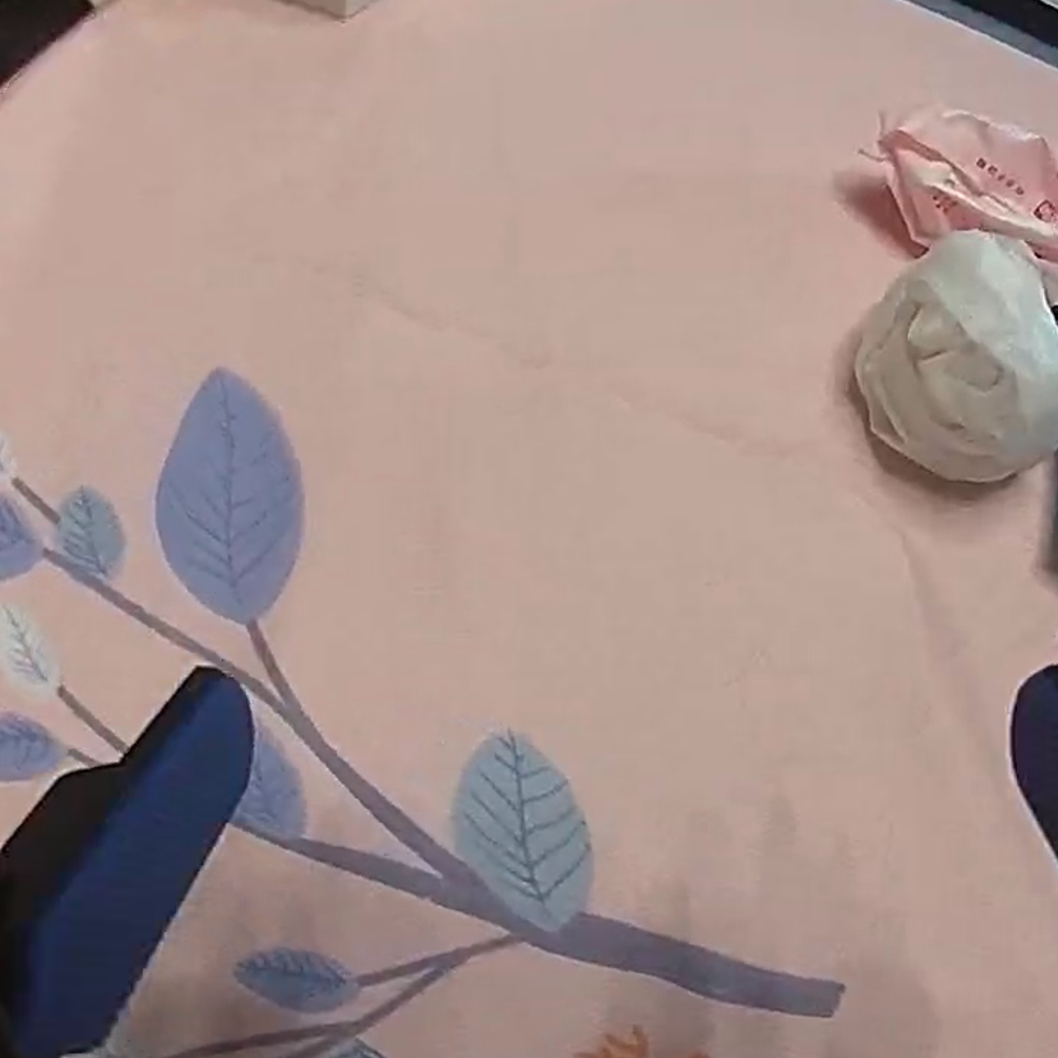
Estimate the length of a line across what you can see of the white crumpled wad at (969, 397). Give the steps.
Real size ≈ 6.6 cm
Edges: (923, 255), (998, 483)
Size in pixels = sqrt((998 - 923)^2 + (483 - 255)^2) = 240 px
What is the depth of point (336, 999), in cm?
14.2
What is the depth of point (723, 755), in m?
0.195
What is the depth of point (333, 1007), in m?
0.141
